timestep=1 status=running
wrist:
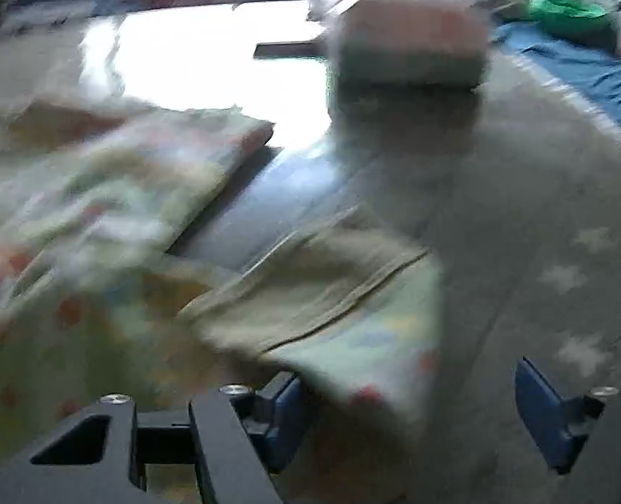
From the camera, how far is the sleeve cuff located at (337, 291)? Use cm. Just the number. 19.9
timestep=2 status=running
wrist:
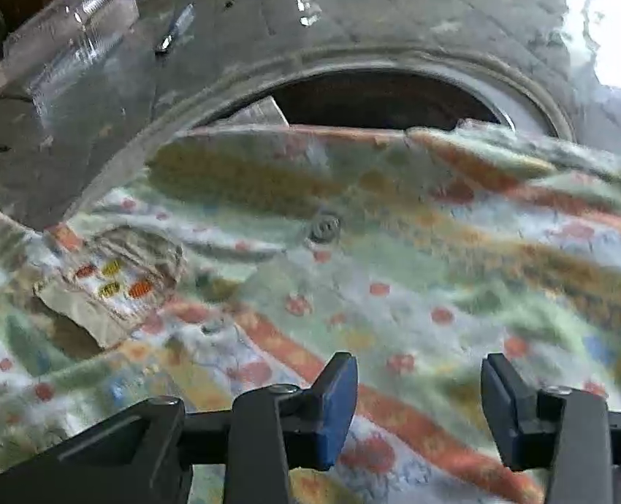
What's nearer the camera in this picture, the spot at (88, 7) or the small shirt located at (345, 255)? small shirt located at (345, 255)
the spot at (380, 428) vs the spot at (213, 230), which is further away spot at (213, 230)
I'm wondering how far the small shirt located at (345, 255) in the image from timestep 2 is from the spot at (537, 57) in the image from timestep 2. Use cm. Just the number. 21.3
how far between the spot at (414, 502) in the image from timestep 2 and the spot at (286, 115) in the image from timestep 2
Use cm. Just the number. 27.2
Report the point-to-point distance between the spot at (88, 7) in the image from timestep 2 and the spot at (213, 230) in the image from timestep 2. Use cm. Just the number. 42.3
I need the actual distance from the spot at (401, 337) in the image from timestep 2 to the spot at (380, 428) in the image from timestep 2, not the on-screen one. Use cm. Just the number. 4.0
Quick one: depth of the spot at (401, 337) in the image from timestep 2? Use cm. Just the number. 20.6
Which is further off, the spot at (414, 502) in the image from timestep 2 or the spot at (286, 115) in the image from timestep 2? spot at (286, 115) in the image from timestep 2
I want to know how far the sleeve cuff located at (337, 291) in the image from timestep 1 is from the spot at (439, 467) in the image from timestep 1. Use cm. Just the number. 7.3
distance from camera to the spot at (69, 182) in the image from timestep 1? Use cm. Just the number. 28.7
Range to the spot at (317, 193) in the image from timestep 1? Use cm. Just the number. 28.7
